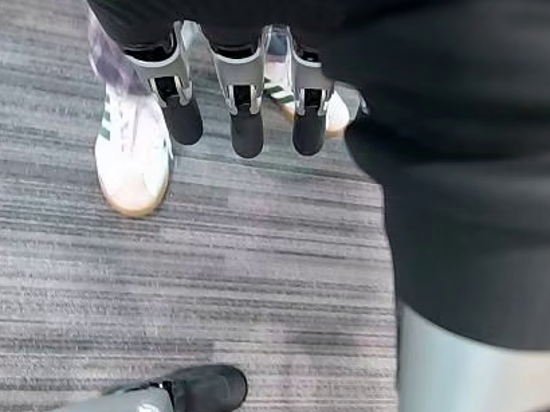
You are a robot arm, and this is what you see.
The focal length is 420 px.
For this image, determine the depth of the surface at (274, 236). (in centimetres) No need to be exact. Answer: 61 cm
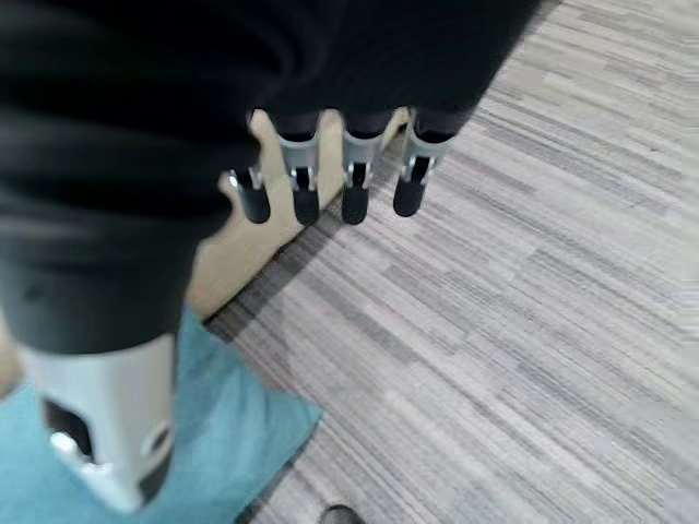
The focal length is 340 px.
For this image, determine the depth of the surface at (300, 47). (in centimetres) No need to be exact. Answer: 6 cm
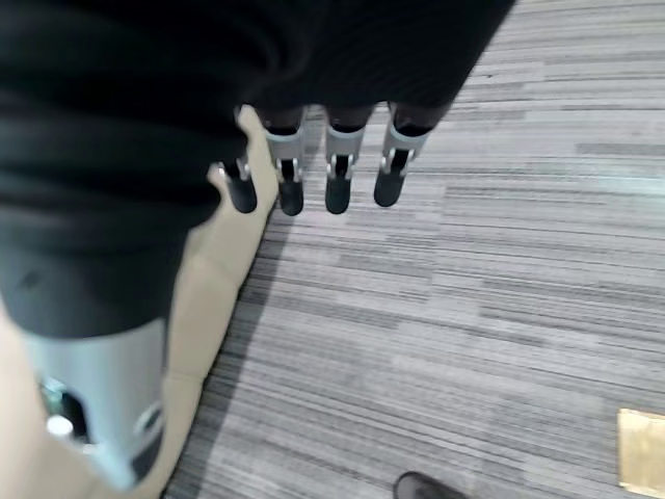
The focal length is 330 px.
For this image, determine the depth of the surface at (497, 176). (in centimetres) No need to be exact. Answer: 66 cm
